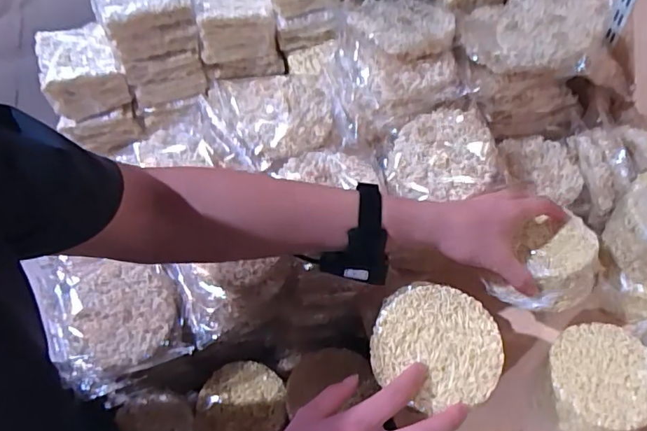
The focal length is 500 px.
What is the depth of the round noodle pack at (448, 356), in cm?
45.0
